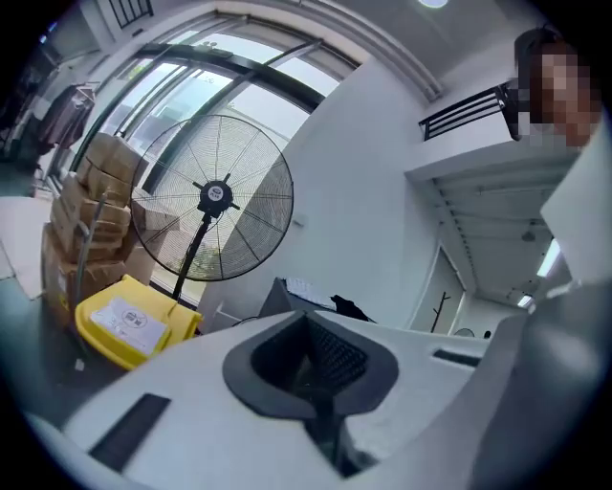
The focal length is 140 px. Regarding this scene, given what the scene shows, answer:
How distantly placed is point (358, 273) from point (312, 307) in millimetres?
841

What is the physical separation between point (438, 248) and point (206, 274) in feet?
9.430

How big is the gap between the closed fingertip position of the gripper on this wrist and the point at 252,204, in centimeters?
69.4

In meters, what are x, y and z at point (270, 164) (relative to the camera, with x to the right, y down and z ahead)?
(-0.190, -0.410, 0.675)

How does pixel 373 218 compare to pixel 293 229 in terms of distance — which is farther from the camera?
pixel 373 218

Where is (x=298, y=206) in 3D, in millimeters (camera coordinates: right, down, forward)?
(-60, -275, 1035)

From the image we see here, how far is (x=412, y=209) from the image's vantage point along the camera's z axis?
152.6cm

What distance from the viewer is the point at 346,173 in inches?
45.55

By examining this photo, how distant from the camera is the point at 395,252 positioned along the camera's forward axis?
1421 millimetres

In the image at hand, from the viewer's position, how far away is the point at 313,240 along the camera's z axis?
1083 mm

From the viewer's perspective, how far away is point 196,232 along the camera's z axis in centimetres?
60.1

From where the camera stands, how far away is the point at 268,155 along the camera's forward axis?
2.156ft

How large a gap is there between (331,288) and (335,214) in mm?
606

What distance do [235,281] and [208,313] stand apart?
0.309m

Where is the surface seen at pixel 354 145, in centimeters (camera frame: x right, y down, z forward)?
(44.7, -92.4, 117.2)

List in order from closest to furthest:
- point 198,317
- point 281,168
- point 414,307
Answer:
1. point 198,317
2. point 281,168
3. point 414,307

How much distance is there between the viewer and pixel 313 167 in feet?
3.456

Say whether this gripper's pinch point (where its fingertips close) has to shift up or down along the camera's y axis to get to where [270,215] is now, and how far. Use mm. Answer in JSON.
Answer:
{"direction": "up", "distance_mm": 200}

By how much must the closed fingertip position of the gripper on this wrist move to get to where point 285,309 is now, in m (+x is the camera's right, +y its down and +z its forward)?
(-0.080, 0.169, 0.346)

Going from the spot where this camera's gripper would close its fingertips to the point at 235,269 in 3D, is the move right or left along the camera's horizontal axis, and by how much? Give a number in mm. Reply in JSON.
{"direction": "left", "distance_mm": 360}

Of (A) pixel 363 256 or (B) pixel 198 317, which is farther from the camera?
(A) pixel 363 256

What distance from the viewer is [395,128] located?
55.11 inches

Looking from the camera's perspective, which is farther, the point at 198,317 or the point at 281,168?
the point at 281,168

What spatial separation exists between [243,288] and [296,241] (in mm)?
502

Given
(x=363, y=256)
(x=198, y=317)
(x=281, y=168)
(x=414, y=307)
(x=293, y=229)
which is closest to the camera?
(x=198, y=317)

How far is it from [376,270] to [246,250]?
1.195 metres

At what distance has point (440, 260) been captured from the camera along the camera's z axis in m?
1.930
